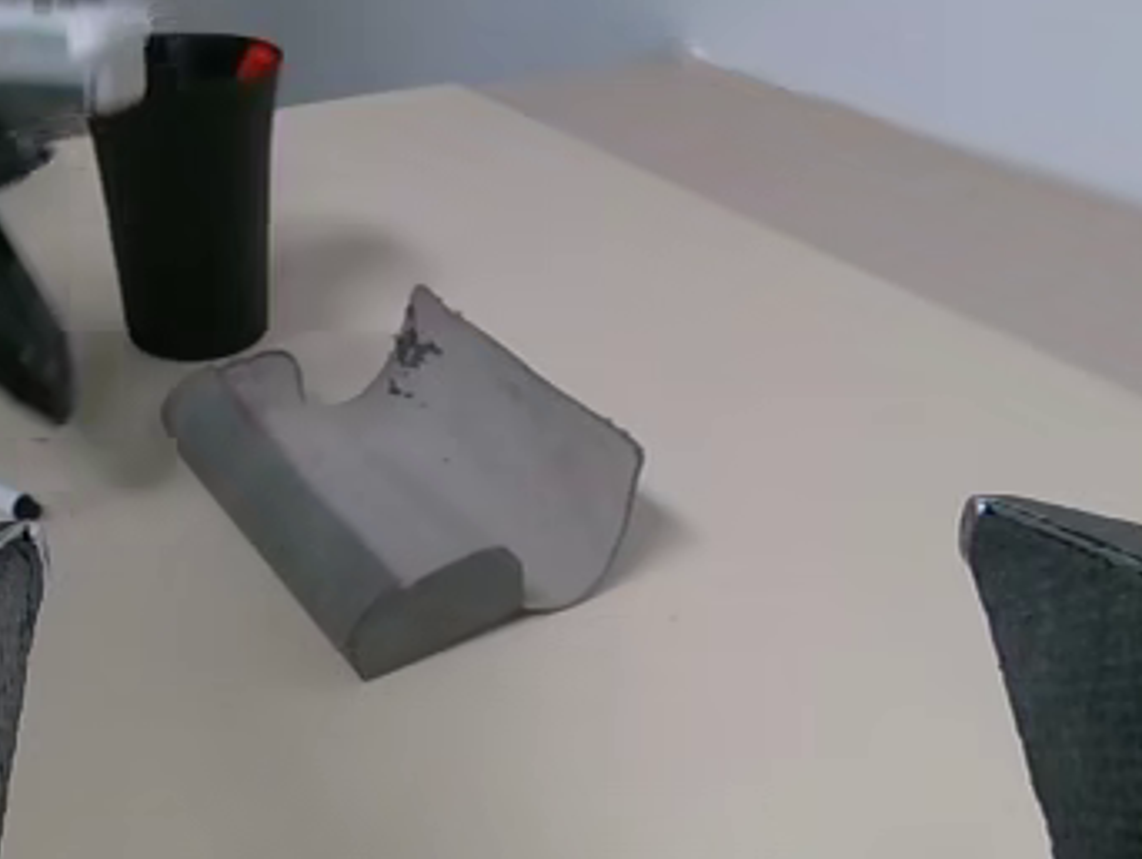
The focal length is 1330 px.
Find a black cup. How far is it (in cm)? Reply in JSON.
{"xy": [165, 238], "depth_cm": 49.4}
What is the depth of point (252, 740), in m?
0.345
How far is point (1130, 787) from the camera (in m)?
0.079
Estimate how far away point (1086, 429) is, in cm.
47.6
